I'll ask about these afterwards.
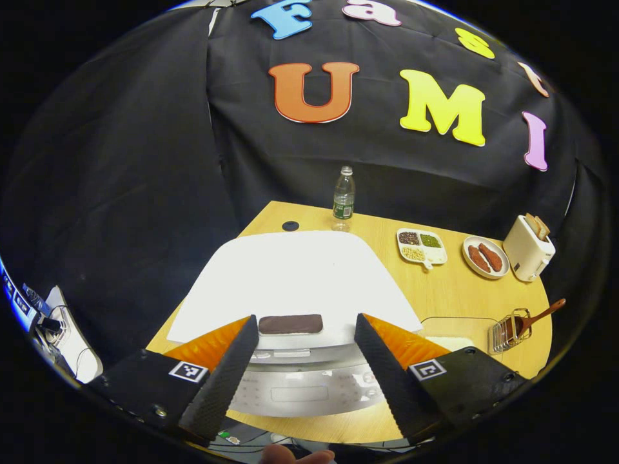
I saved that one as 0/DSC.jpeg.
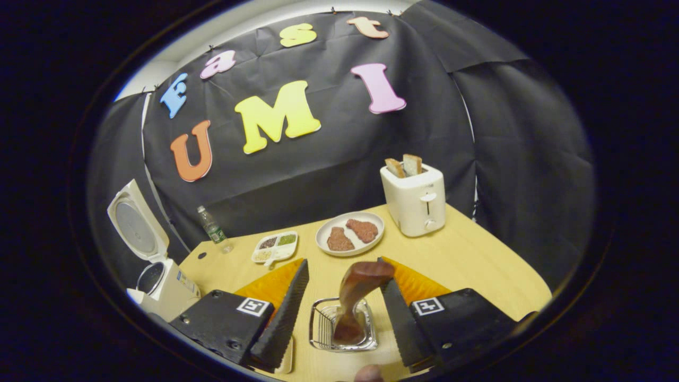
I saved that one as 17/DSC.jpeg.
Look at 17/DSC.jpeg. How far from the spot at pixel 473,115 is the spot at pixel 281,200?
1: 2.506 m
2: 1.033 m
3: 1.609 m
2

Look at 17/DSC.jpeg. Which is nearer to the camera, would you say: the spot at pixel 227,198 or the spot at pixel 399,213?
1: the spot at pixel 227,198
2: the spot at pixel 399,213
2

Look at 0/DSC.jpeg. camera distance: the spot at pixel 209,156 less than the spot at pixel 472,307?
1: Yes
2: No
2

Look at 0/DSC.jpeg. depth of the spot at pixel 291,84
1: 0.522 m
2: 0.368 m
1

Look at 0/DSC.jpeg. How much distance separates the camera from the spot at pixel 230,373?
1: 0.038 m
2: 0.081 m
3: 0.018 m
2

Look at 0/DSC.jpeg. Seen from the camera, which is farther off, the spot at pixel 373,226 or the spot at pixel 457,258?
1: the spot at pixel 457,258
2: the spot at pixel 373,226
2

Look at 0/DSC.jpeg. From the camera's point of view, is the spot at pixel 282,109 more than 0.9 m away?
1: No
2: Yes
1

